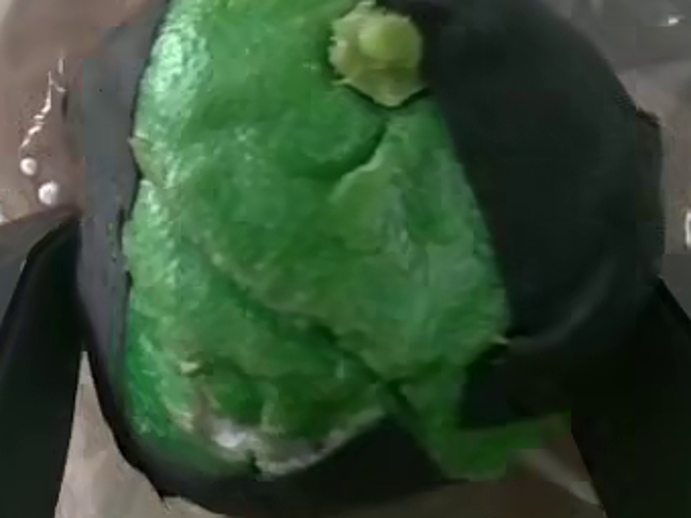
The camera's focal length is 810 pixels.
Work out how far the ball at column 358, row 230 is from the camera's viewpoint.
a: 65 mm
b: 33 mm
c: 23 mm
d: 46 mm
a: 65 mm
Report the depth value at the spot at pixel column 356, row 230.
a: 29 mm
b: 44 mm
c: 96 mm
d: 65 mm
d: 65 mm
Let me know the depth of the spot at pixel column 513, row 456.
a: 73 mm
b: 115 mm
a: 73 mm
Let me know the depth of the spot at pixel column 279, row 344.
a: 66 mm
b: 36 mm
a: 66 mm
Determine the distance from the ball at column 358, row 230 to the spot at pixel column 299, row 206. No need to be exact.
5 mm
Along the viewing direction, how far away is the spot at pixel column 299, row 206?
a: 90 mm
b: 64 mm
b: 64 mm
